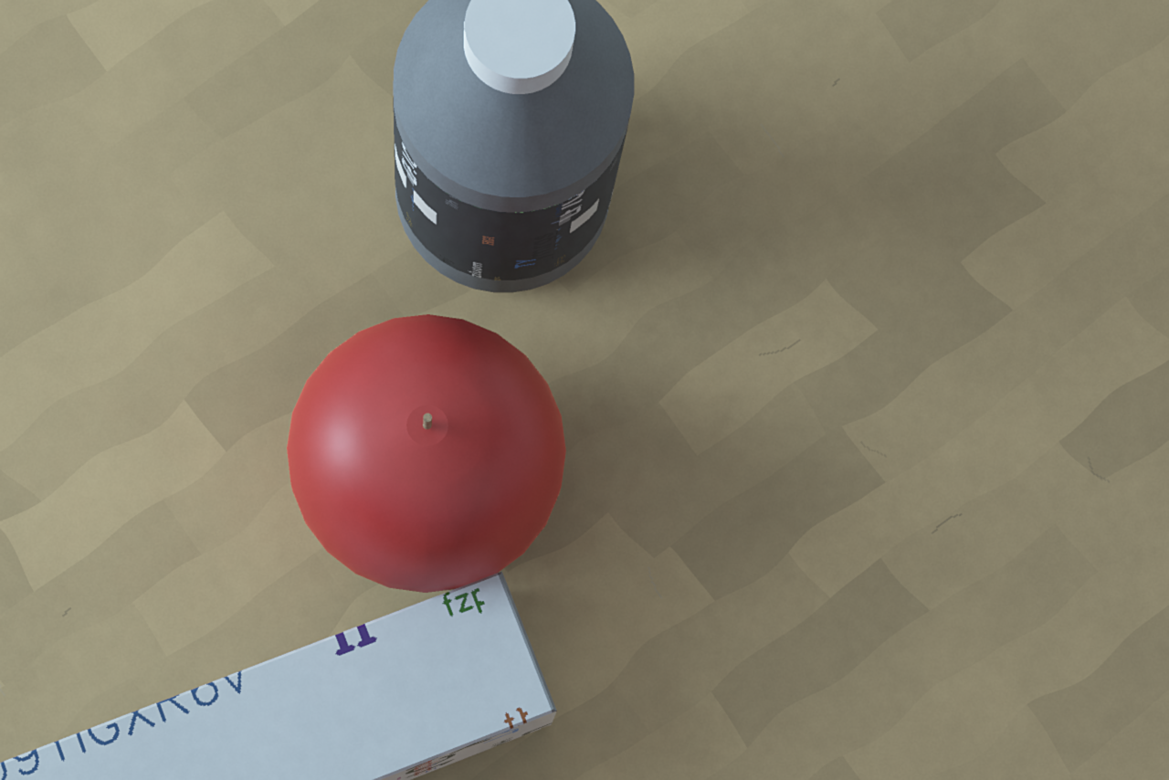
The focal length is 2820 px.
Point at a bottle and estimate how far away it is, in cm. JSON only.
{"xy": [509, 136], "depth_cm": 78.5}
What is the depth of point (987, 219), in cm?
91.5
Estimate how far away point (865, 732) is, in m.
0.874
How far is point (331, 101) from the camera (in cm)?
91.1
